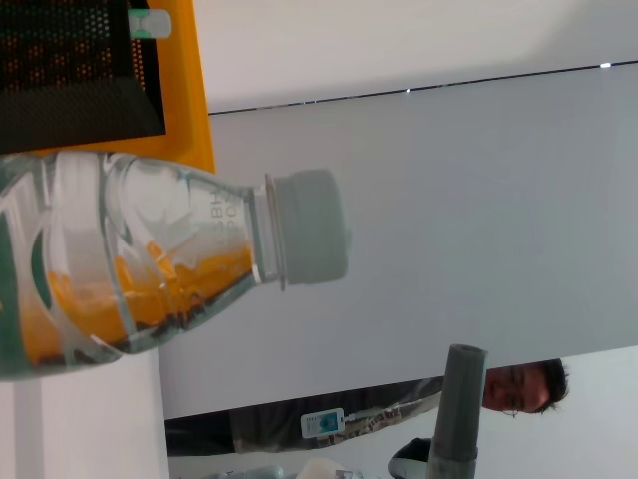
which of point (203, 199) and point (381, 32) does the camera see from farther away
Tell me briefly.
=> Point (381, 32).
Which is closer to the camera if you compare point (94, 402) and the bottle at (130, 270)? Tell me briefly.
=> Going with the bottle at (130, 270).
Do you think point (53, 381) or point (595, 74) is closer to the camera? Tell me briefly.
=> Point (53, 381) is closest.
i need the depth for point (544, 221)
No need to be exact. Tell me briefly.
=> 867 millimetres from the camera.
